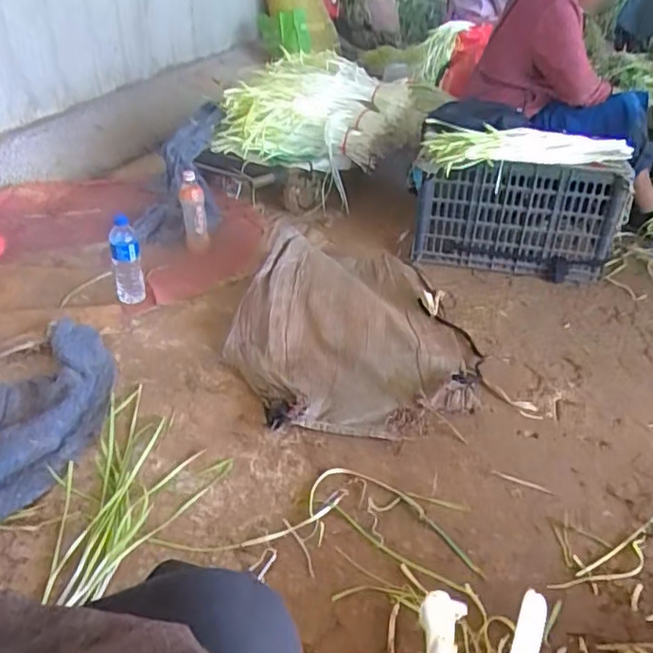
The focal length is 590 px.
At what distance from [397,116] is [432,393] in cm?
98.2

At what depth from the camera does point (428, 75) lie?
2.503 m

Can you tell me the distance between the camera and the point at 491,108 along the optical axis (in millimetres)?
1744

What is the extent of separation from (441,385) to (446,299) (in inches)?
16.26

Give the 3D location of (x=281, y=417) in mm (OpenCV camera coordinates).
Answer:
(-82, 166, 1073)

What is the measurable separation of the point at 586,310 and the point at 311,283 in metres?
0.683

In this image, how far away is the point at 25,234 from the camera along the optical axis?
177.2cm

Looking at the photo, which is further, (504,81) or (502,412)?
(504,81)

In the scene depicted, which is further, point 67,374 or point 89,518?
point 67,374

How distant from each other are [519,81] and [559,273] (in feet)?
2.140

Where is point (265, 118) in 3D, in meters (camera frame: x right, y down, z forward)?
(-0.180, -0.613, 1.743)

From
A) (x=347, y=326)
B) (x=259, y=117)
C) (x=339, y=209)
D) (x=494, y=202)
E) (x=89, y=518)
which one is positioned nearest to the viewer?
(x=89, y=518)

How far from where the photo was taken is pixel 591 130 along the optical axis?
187.4 cm

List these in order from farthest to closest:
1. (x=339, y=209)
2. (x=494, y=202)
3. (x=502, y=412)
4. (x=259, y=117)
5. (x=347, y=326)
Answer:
(x=339, y=209) → (x=259, y=117) → (x=494, y=202) → (x=347, y=326) → (x=502, y=412)

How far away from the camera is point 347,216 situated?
197.0cm

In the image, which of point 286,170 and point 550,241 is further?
point 286,170

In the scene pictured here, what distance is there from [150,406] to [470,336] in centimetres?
70.9

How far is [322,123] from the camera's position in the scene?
5.767 feet

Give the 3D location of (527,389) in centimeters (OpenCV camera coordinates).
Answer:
(40.3, 12.6, 118.5)

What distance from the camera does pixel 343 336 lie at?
1264mm

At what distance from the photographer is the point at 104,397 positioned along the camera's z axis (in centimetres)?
112.6

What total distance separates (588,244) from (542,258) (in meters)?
0.117

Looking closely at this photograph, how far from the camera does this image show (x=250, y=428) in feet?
3.534
